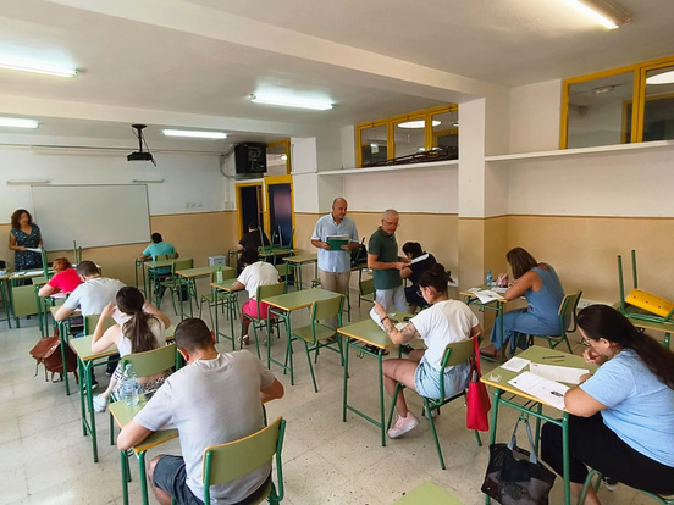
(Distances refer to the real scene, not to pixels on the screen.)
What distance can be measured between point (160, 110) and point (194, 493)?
5.23m

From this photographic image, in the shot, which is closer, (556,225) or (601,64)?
(601,64)

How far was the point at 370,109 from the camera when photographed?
607cm

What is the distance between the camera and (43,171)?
7135 mm

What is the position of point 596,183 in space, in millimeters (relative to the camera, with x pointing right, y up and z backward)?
(2978, 808, -4891)

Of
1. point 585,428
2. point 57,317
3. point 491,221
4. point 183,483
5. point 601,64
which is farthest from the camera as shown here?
point 491,221

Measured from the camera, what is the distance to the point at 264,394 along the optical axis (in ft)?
6.90

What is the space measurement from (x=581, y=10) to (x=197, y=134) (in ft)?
19.8

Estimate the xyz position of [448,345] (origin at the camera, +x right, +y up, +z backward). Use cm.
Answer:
(66, -55, -250)

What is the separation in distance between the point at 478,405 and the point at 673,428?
3.02ft

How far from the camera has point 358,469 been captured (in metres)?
2.73

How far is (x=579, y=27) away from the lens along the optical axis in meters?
3.23

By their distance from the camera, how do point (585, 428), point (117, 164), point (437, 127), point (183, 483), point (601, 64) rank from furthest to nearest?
point (117, 164)
point (437, 127)
point (601, 64)
point (585, 428)
point (183, 483)

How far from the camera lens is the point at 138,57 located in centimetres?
335

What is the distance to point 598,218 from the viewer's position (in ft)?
16.1

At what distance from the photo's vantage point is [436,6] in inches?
107

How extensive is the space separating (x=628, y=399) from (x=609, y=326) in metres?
0.32

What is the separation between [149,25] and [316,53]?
1.28 m

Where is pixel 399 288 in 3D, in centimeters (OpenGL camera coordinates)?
(68, -39, -453)

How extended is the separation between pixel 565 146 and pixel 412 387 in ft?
12.2

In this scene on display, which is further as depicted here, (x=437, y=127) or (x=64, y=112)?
(x=437, y=127)

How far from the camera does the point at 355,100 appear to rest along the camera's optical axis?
542 centimetres

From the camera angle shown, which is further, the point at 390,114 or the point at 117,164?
the point at 117,164
